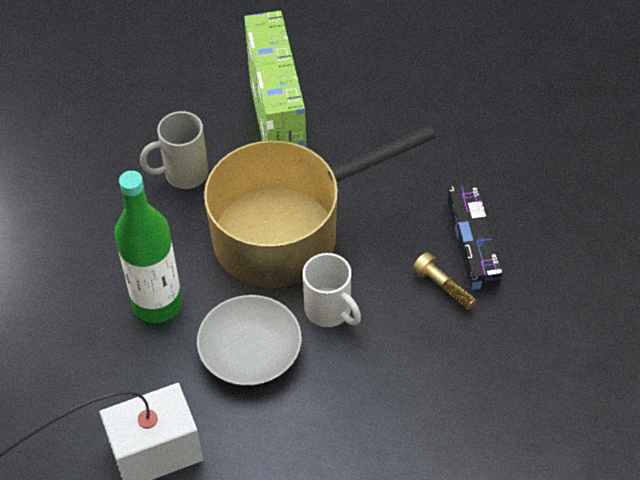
1. Tell me the distance between the mug located at (180,150) and the box located at (274,80). Give it in metres. Number only.
0.18
2. Quick one: depth of the bottle located at (146,255) in metres? Number only.
1.81
3. Estimate, in the real 3D scene, the distance from the pot located at (281,206) to the bottle located at (146,255). Give it in metres. Number only.
0.33
4. how far away is the point at (99,341) from the point at (241,472)
Give it in metres. Number only.
0.31
5. Kindly provide the distance between the point at (10,61) and the point at (211,412). Give it in metres. Number only.
0.79
6. What is the depth value of the mug located at (180,150) in metres? Number only.
2.03
